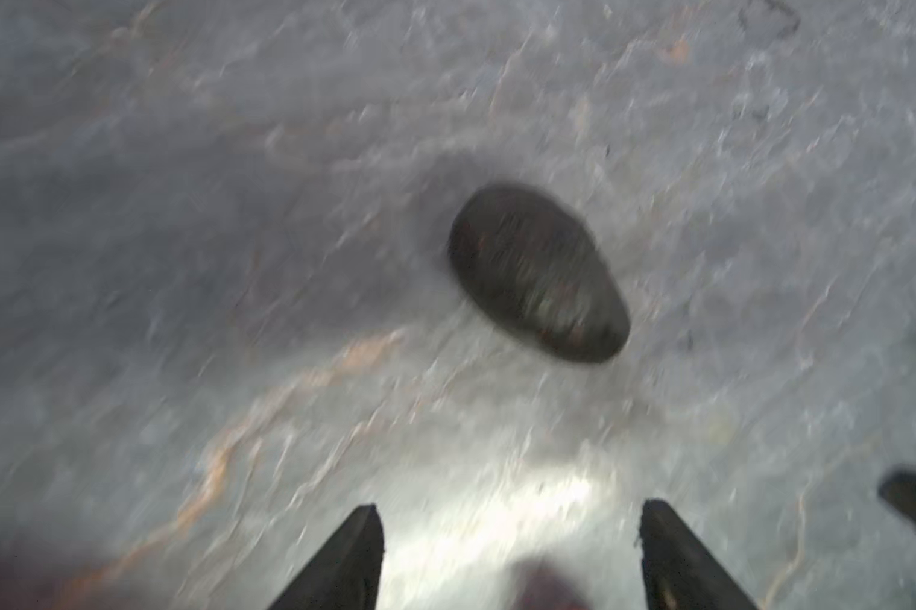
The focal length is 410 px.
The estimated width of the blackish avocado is 5.2 cm.
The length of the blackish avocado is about 8.9 cm.
